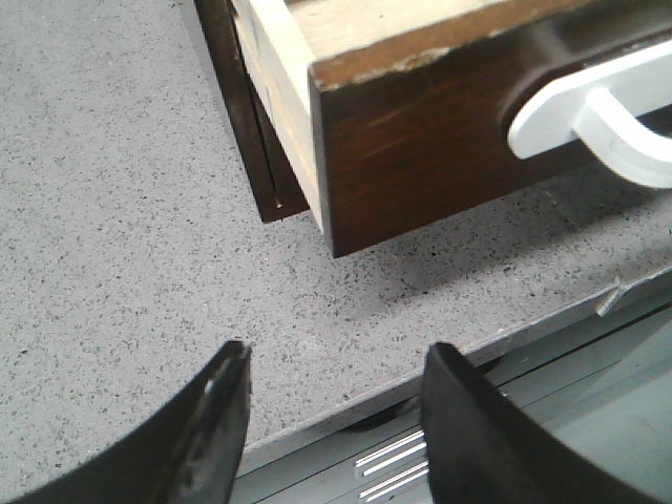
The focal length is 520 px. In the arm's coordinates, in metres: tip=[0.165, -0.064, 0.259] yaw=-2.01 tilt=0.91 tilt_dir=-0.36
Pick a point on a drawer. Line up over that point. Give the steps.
Drawer: pixel (391, 99)
Going straight down, the gripper lands at: (355, 468)
Offset right in the image ≈ 0.014 m
Offset up in the image ≈ 0.055 m
Image right, in the arm's axes = (cos(yaw), sin(yaw)) = (cos(-2.01), sin(-2.01)) = (-0.425, -0.905)
Image up, in the arm's axes = (-sin(yaw), cos(yaw)) = (0.905, -0.425)
Move = offset right × image right + offset up × image up = 0.014 × (-0.425, -0.905) + 0.055 × (0.905, -0.425) = (0.044, -0.036) m
New position = tip + move = (0.165, -0.064) + (0.044, -0.036) = (0.209, -0.100) m
Distance to move = √(0.044² + (-0.036)²) = 0.057 m
Already lined up (within 0.02 m)? 0.057 ≥ 0.02, so no
